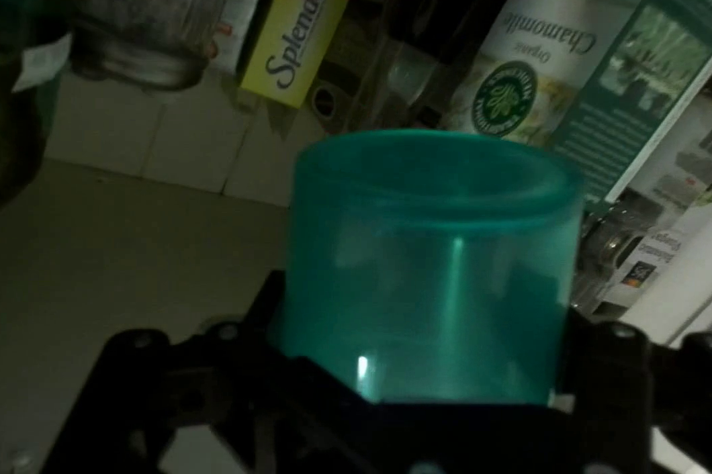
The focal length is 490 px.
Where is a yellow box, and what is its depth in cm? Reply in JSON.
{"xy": [304, 16], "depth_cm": 31.6}
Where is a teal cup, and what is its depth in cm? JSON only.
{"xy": [432, 234], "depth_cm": 11.2}
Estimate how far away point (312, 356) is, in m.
0.13
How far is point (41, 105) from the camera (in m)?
0.16
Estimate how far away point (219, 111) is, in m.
0.43
